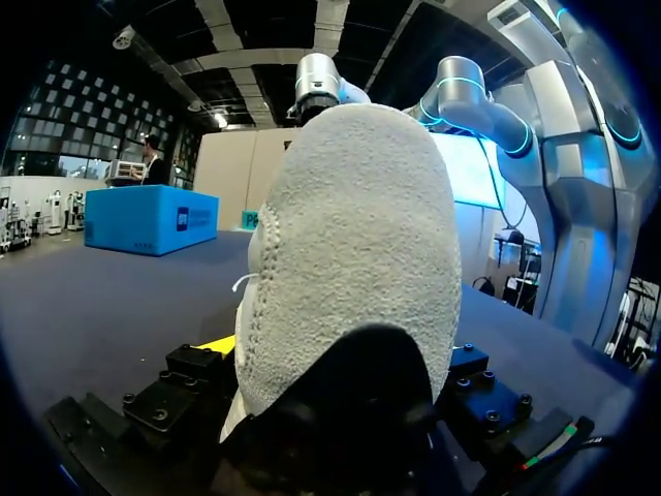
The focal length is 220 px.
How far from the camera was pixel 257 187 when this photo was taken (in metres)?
2.29

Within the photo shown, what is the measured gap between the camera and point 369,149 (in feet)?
0.17

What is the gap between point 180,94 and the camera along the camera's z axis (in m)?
3.50

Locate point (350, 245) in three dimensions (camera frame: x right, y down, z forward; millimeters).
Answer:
(5, -2, 49)

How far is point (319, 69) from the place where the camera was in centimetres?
36.2

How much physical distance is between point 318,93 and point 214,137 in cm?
260.1

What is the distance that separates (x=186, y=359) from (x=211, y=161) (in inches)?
111.50

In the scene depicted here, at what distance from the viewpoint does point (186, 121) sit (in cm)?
445.1

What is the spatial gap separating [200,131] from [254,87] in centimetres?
216.2

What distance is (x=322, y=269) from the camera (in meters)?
0.05

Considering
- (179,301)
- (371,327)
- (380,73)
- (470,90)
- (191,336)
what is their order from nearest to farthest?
(371,327), (191,336), (179,301), (470,90), (380,73)

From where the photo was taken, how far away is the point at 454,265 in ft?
0.17

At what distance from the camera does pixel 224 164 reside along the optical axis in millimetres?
2248

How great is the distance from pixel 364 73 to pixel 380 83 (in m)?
0.43

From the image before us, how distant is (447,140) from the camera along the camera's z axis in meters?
1.59

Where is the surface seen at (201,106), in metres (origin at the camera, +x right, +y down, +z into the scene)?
(-3.434, -3.963, 4.188)

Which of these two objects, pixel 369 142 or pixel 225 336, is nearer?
pixel 369 142

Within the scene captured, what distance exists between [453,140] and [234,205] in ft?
7.85

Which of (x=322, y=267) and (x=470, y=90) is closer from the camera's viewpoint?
(x=322, y=267)

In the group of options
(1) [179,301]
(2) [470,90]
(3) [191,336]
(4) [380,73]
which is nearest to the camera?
(3) [191,336]

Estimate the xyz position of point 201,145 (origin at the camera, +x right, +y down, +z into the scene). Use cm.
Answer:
(-162.5, -138.6, 221.2)

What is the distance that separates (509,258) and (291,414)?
9.904 ft

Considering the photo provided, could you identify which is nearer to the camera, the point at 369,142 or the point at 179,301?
the point at 369,142
